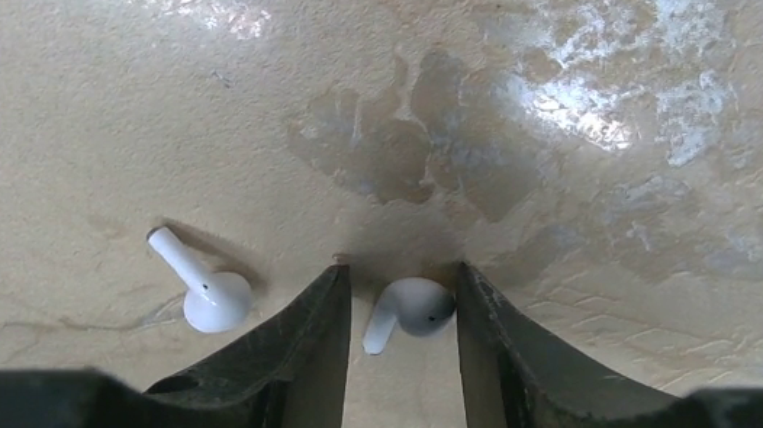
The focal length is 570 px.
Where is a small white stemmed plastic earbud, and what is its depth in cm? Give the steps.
Pixel: (419, 303)
Opposite edges: (394, 281), (412, 334)
Span in pixels = √((412 - 394)² + (334 - 281)²) = 56 px
True span ≈ 1.6 cm
Depth = focal length × true span / span in pixels = 570 × 1.6 / 56 = 16.3 cm
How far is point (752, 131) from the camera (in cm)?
12.7
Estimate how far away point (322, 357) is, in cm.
9.8
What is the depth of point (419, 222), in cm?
14.2
